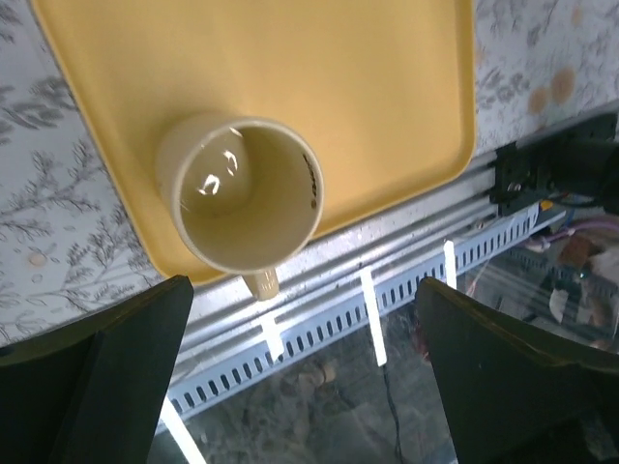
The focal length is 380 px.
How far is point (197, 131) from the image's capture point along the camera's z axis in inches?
7.36

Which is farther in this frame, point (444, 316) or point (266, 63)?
point (266, 63)

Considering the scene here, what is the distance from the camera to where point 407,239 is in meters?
0.377

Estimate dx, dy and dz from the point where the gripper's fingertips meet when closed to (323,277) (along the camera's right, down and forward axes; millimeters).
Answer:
(15, 19, 197)

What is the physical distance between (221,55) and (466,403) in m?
0.243

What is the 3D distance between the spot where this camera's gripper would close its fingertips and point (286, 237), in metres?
0.075

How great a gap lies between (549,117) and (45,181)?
0.477 m

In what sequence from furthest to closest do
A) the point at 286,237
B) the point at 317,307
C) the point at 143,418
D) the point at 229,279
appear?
the point at 317,307, the point at 229,279, the point at 286,237, the point at 143,418

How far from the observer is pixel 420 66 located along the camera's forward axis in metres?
0.317

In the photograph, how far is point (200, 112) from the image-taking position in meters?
0.254

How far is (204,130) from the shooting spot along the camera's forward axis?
0.583 ft

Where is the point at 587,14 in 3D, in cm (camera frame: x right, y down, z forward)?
(28.9, -23.3, 39.0)

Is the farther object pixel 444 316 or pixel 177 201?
pixel 177 201

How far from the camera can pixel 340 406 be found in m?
0.411

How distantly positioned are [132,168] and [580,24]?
1.513 feet

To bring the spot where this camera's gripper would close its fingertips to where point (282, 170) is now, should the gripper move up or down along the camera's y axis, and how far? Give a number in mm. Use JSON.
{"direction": "up", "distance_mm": 61}

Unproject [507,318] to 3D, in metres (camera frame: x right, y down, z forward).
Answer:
(0.052, 0.022, 0.100)

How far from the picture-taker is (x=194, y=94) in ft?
0.816

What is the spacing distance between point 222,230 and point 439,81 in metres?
0.232

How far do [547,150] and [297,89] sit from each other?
30.3 centimetres

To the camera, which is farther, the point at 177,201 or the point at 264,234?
the point at 264,234

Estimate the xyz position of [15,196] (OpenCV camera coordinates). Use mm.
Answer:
(-179, -24, 225)

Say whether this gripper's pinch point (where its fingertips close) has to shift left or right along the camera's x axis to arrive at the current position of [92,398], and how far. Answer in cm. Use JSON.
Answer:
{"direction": "left", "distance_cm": 4.6}

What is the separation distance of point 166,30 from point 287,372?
29.8cm

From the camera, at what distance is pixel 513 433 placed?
81 millimetres

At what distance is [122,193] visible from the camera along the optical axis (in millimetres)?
237

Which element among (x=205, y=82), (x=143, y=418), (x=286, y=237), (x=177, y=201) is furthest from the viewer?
(x=205, y=82)
